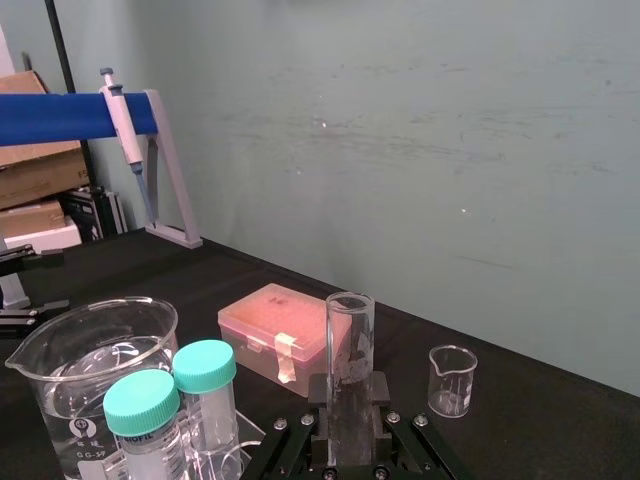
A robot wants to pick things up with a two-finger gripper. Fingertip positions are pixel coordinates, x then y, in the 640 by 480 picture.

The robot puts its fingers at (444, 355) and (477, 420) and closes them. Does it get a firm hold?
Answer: Yes

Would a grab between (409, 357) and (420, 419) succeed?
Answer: No

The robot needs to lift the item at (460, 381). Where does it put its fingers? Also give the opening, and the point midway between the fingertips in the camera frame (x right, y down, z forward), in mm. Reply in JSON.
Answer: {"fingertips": [[414, 377], [485, 392]], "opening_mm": 61, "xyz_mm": [111, 123, 347]}

